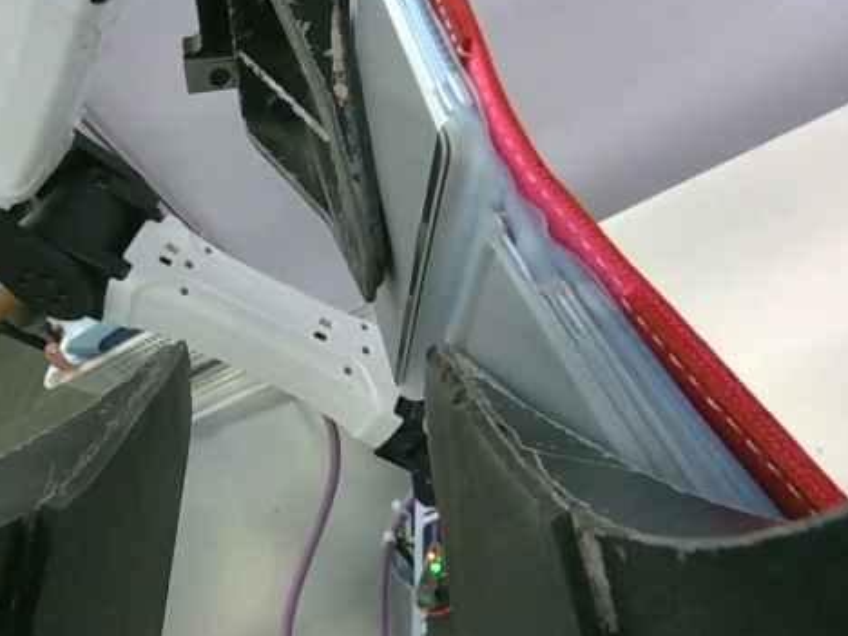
What is the current distance between the fingertips and the red card holder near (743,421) in centimeters? Round it. Reply in plain English.

8 centimetres.

